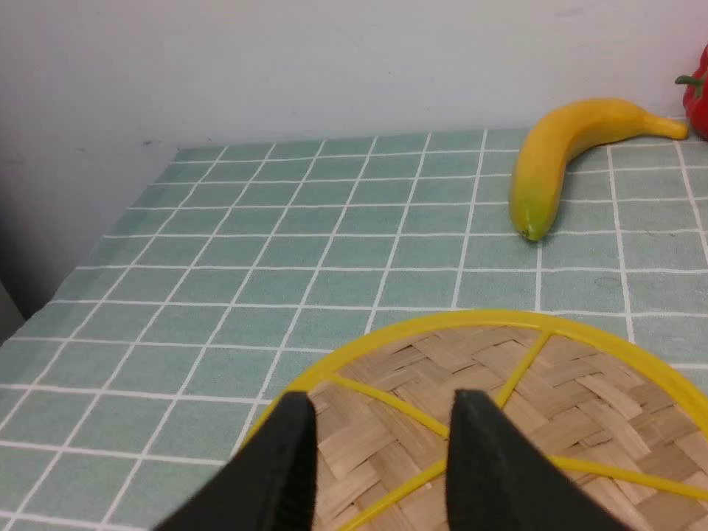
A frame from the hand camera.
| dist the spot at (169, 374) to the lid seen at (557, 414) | 0.207 m |
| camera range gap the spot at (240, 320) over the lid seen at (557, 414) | 0.123 m |
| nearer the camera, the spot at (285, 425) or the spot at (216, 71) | the spot at (285, 425) |
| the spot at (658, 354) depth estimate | 0.319 m |
